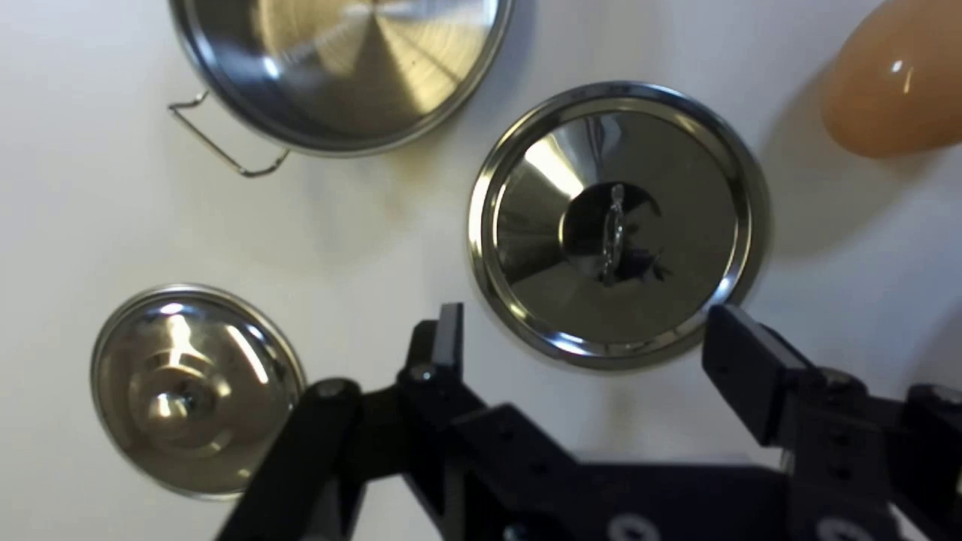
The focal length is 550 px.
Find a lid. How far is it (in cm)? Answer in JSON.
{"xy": [619, 216], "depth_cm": 18.8}
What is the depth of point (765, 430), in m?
0.137
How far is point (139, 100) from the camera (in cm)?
20.2
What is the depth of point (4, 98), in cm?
20.7
